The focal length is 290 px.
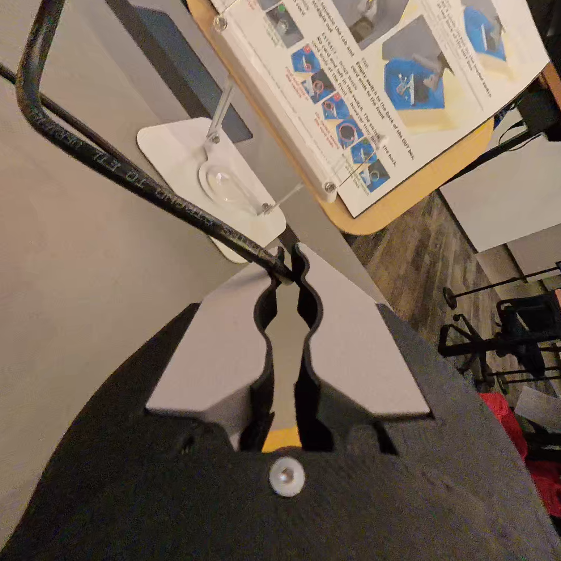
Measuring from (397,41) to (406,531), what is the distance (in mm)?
423

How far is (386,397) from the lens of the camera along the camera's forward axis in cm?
6.7

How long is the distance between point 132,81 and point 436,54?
1.308 ft

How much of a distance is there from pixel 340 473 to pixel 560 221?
5144 millimetres

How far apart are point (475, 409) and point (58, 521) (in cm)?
8.2

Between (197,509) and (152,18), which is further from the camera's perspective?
(152,18)

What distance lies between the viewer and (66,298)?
27.6 cm

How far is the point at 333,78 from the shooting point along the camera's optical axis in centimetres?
31.6

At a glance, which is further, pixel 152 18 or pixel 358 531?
pixel 152 18

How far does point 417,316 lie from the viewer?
237.0cm

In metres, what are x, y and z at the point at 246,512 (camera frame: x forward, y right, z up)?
(0.046, -0.005, -0.036)

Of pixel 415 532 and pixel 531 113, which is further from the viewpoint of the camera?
pixel 531 113

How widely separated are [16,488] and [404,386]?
295 millimetres

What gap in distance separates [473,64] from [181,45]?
0.47 m

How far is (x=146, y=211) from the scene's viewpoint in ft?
1.18

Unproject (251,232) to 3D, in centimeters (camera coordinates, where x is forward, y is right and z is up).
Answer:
(46.2, -4.6, 7.7)

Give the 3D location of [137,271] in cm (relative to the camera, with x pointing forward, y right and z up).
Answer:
(32.7, -16.0, 1.0)

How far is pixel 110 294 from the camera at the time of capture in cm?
30.1

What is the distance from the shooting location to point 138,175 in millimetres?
84

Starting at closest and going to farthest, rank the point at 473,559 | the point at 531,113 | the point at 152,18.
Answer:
the point at 473,559, the point at 152,18, the point at 531,113

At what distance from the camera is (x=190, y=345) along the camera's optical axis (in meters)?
0.08

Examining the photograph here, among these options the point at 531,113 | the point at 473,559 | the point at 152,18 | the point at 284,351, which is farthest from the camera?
the point at 531,113

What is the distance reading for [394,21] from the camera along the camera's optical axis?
31.4 cm
